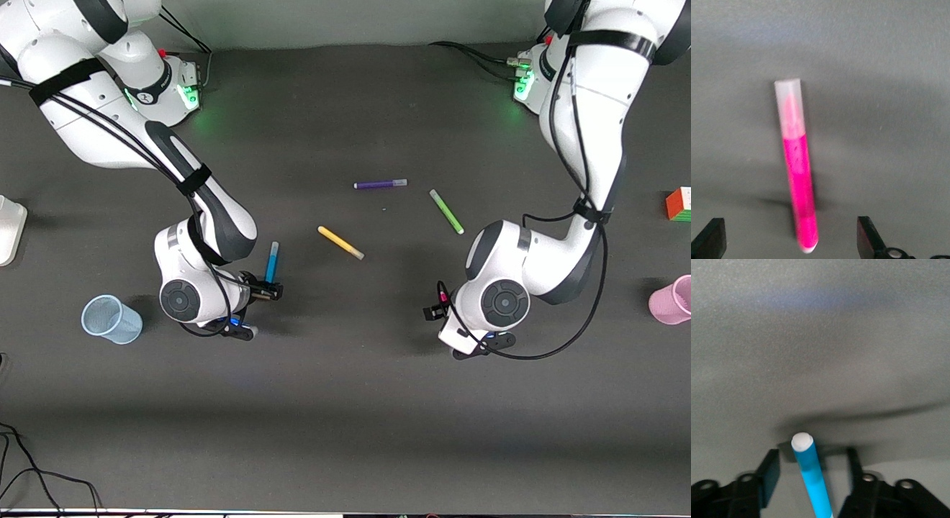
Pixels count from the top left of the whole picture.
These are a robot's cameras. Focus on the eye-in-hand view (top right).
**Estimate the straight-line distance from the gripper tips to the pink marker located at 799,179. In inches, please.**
1.5

